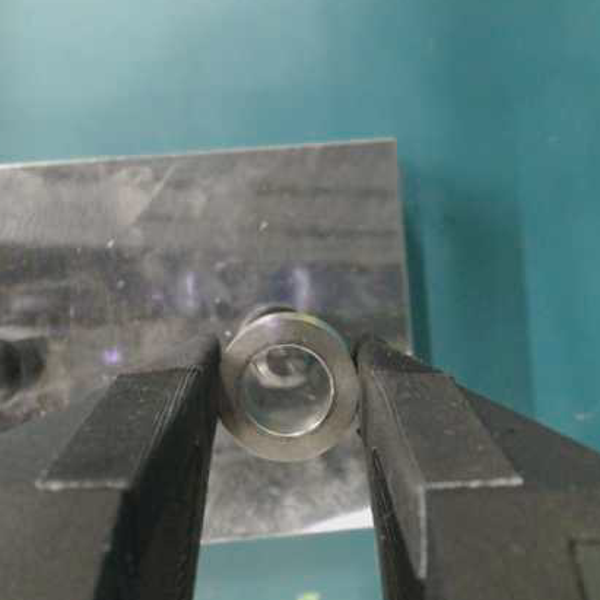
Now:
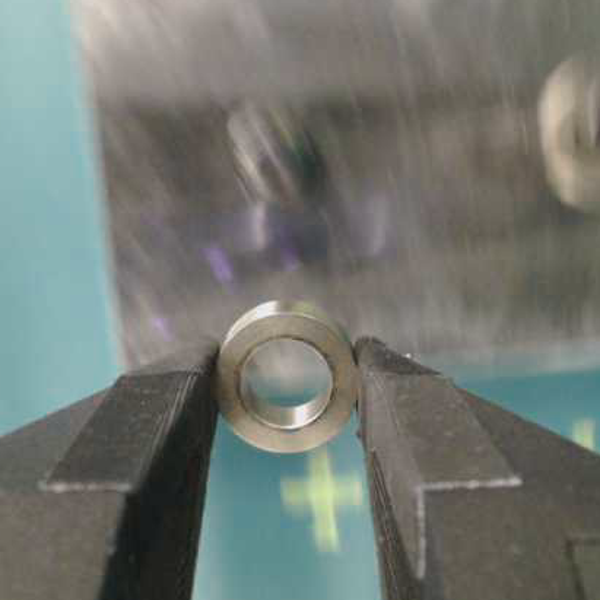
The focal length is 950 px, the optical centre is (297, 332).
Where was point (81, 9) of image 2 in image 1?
out of view
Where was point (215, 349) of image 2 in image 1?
on the gripper
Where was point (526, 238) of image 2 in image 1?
hidden
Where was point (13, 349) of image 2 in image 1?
out of view
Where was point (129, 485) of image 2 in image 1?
on the gripper
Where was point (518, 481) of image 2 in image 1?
on the gripper
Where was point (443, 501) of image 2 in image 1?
on the gripper
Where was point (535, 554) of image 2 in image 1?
on the gripper
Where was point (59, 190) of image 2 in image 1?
out of view
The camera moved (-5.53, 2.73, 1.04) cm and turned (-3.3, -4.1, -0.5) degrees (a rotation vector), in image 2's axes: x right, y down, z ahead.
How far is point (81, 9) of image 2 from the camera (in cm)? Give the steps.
Same point in image 1: out of view, so can't triangulate
Depth by eye ≈ 24.8 cm
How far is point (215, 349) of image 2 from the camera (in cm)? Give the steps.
Same point in image 1: it moves with the camera, so can't triangulate
Depth by eye ≈ 14.8 cm
